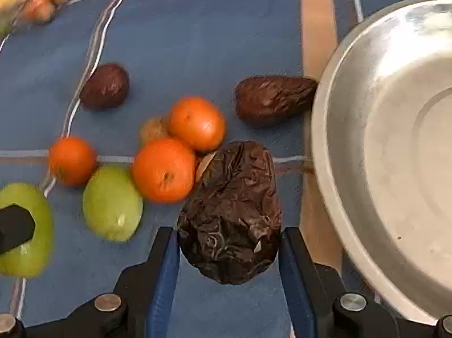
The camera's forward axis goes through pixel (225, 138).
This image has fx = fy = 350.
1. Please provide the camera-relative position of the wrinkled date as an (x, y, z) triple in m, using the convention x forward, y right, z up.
(0.106, 0.002, -0.020)
